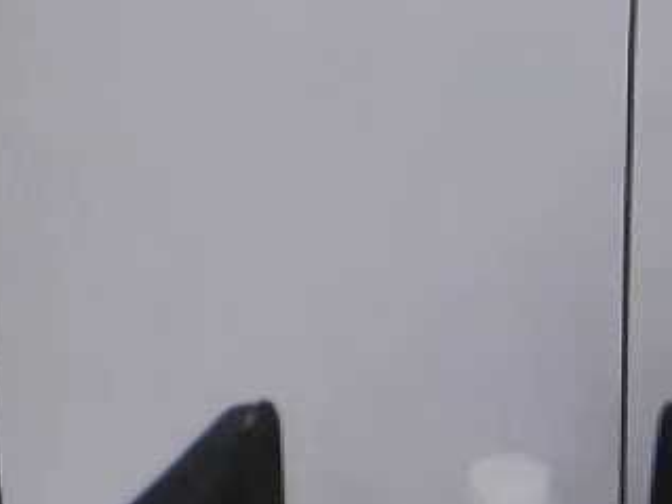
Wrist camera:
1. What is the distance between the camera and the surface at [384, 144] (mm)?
619
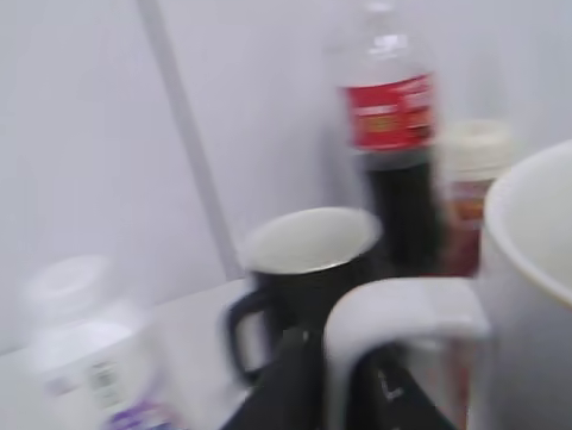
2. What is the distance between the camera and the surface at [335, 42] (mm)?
458
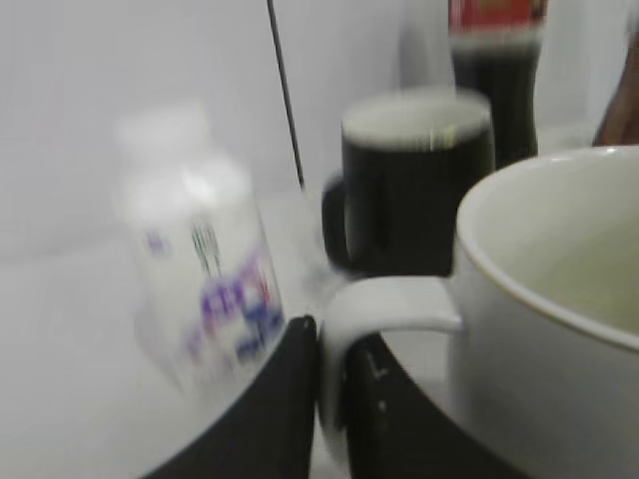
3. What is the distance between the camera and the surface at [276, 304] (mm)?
226
